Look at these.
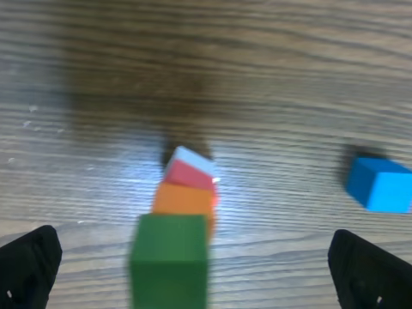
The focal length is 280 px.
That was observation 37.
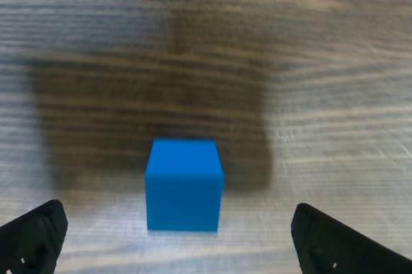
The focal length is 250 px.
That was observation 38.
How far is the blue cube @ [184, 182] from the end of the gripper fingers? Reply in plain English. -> It's 2.2cm.
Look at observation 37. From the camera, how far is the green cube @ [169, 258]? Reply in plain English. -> I'd estimate 8.6cm.
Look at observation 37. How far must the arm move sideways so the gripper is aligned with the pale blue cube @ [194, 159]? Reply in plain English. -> Roughly 0.5cm left for the pale blue cube @ [194, 159].
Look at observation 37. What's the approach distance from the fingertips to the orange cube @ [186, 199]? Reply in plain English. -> About 2.4cm along the axis.
